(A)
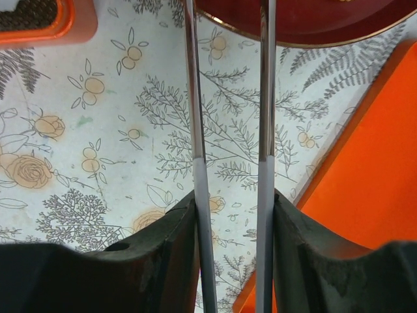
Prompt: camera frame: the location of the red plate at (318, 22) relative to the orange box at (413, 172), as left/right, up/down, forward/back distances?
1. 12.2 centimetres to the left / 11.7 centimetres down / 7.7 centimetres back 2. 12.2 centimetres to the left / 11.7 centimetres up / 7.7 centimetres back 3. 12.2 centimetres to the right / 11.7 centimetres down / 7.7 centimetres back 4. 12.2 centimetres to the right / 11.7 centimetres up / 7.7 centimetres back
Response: 2.

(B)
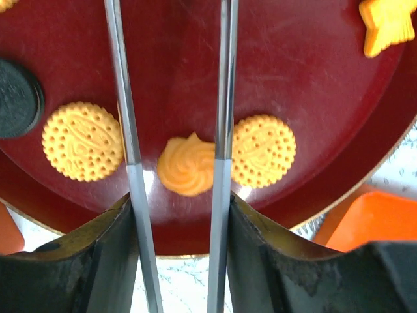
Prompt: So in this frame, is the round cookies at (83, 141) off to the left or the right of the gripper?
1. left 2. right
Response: 1.

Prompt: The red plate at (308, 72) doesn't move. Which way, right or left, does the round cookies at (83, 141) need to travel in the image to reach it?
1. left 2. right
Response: 2.

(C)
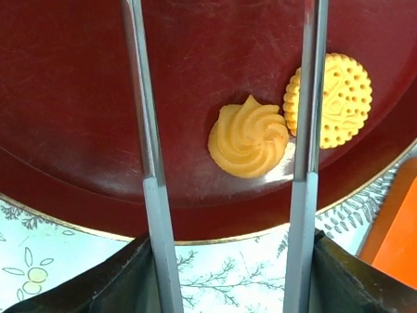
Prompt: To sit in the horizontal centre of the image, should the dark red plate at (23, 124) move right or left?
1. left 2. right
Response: 2.

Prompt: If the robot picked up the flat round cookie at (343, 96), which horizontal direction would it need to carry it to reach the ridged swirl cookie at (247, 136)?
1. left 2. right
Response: 1.

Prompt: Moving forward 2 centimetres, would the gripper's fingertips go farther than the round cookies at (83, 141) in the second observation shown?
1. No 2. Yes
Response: 1.

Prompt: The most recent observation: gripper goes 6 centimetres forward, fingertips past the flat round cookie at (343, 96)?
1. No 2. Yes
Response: 1.

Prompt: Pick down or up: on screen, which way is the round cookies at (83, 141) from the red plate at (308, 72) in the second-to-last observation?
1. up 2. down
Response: 2.

